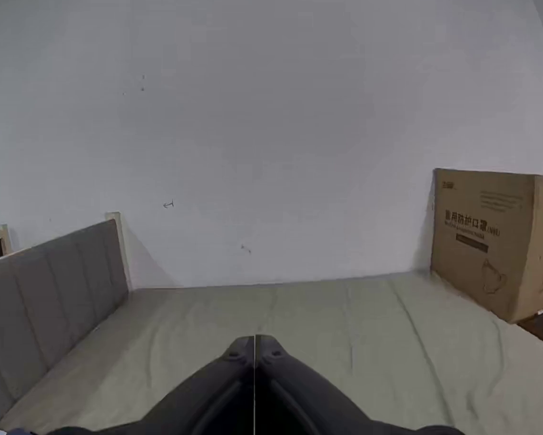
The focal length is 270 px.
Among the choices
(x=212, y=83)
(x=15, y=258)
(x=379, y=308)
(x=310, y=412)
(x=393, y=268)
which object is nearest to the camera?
(x=310, y=412)

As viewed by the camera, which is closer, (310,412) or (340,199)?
(310,412)

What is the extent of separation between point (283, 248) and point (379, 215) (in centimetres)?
46.4

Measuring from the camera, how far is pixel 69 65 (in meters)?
0.970

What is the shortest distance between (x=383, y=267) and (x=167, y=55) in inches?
54.92

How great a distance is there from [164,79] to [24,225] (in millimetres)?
1110

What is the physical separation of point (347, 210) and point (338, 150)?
265 millimetres

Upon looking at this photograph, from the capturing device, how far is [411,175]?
115.8 centimetres

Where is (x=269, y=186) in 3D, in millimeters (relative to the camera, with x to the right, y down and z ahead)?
(-7, -133, 1141)

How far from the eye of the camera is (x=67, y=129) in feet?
3.380

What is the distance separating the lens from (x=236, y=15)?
3.278ft

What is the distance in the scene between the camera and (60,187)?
1.073m

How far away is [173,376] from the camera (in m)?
0.586

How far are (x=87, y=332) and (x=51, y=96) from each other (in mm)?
1167

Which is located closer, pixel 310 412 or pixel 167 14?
pixel 310 412

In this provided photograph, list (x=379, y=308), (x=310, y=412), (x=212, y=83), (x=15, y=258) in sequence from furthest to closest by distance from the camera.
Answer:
1. (x=212, y=83)
2. (x=379, y=308)
3. (x=15, y=258)
4. (x=310, y=412)

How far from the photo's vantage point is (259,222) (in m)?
1.164

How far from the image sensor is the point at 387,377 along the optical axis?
0.545 metres

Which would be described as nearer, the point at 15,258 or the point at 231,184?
the point at 15,258

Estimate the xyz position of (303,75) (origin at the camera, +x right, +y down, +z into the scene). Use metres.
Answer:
(0.146, -0.614, 1.066)

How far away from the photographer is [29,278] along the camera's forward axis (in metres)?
0.535

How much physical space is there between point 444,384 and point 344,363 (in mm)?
266

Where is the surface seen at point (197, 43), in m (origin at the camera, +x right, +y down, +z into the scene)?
(-0.313, -0.777, 1.013)
